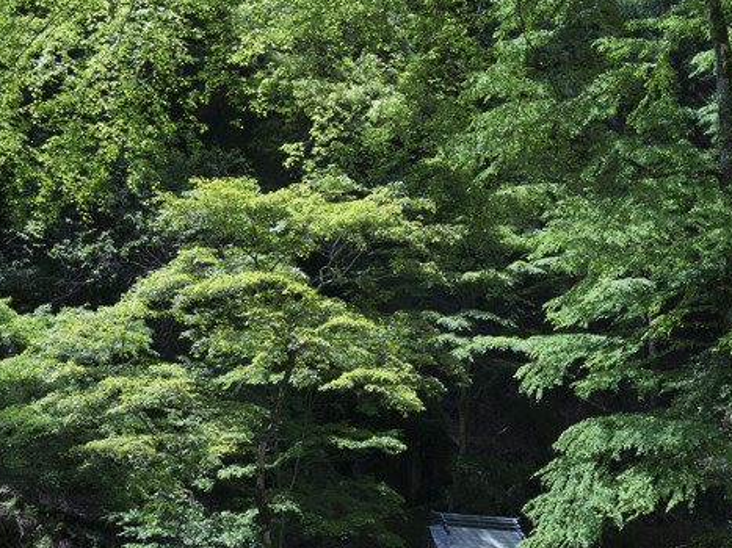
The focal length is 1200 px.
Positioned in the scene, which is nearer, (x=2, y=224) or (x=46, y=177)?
(x=46, y=177)

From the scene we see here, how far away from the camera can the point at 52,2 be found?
253 inches

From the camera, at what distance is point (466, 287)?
2245 cm

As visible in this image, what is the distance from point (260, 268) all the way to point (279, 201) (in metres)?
0.82

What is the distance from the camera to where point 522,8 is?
30.2 ft

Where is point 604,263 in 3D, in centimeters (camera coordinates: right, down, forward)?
(252, -11, 1286)

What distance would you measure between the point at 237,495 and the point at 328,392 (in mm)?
2691

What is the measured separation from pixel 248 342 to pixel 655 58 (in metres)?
6.26

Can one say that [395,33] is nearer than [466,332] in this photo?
Yes

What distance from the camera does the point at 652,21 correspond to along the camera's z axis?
14247mm

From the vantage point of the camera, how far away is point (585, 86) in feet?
49.3

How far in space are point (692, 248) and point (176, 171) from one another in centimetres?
925

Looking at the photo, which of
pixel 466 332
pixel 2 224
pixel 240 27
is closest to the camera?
pixel 240 27

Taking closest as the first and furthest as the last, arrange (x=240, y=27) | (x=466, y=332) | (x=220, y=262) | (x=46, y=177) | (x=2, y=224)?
(x=46, y=177) → (x=240, y=27) → (x=220, y=262) → (x=2, y=224) → (x=466, y=332)

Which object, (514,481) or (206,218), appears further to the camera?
(514,481)

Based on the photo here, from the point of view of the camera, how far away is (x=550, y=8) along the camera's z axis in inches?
521

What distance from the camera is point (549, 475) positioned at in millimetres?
13786

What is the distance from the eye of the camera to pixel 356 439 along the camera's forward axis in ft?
52.8

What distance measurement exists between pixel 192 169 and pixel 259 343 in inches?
284

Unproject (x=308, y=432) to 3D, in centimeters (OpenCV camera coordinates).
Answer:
(-72, 197, 1491)

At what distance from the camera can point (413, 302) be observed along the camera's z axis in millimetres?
23322

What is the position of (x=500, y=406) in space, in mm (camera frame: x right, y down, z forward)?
(2869, 2825, 25986)

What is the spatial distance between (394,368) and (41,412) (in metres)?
3.71
